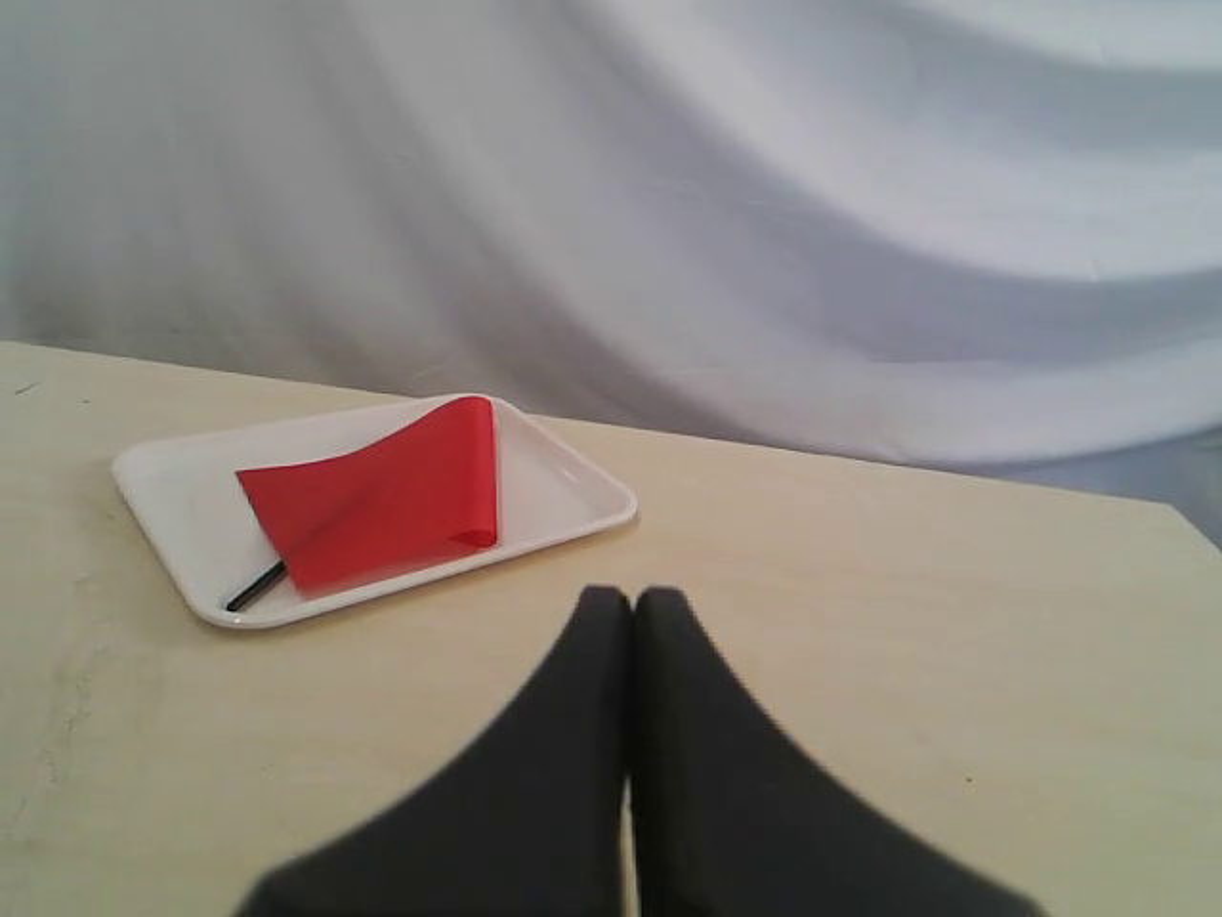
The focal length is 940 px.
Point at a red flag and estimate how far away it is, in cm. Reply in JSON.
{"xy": [392, 507], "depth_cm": 53.9}
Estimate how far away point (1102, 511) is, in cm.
69.9
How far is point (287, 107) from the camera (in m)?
1.13
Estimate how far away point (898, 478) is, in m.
0.70
